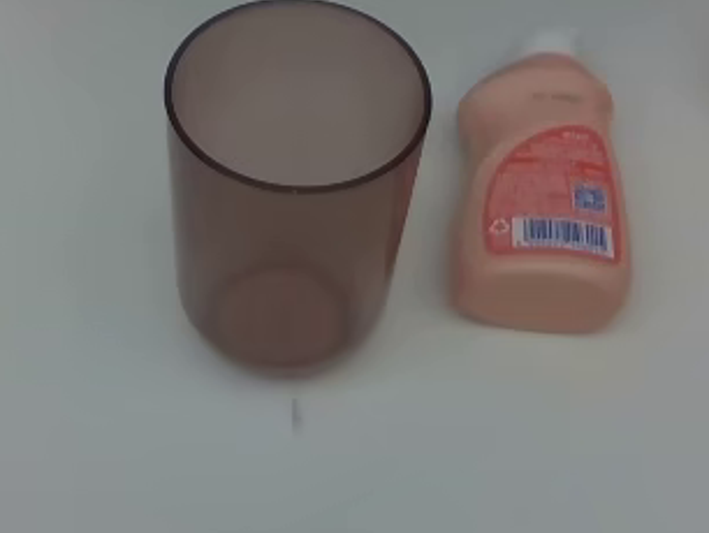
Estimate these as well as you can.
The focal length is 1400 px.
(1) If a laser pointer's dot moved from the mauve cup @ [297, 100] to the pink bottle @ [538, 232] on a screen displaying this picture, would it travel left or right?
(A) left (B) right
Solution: (B)
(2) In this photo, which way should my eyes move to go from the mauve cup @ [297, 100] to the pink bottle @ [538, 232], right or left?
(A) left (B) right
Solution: (B)
